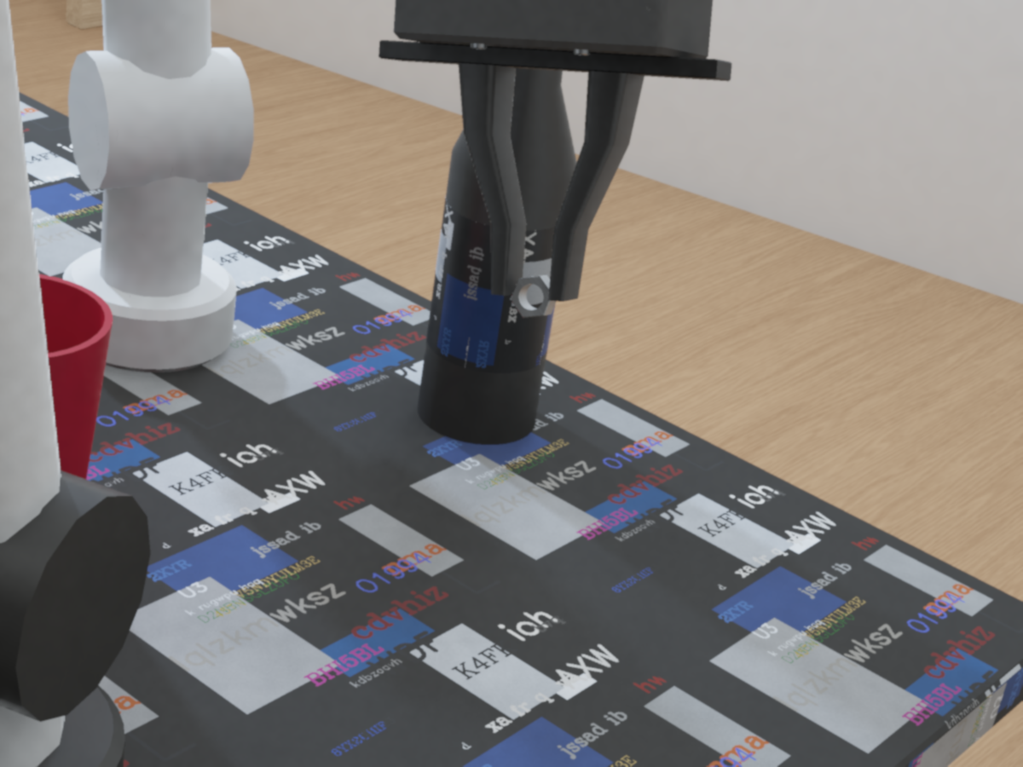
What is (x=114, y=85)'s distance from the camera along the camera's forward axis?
87.8 cm

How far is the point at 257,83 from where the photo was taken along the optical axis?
13.388ft

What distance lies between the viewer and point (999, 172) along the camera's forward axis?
3531 millimetres

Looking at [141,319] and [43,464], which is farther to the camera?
[141,319]

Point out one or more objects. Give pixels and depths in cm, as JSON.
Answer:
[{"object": "nut", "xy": [522, 299], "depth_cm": 61.3}]

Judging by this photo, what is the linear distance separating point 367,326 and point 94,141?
0.192 m

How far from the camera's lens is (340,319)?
1025 millimetres

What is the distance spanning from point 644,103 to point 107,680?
10.621 ft

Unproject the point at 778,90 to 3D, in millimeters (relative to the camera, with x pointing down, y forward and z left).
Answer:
(-574, 3698, -524)

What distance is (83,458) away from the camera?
753 mm

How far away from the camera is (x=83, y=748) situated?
631 mm

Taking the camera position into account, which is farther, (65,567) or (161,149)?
(161,149)

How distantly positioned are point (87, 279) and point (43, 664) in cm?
39.8

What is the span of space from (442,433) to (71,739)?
1.075 ft

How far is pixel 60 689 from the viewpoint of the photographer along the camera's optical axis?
593mm

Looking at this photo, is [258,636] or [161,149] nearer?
[258,636]

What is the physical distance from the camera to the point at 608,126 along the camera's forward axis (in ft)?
1.926

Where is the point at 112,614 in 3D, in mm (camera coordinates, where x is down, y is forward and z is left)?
(75, 611, 129)
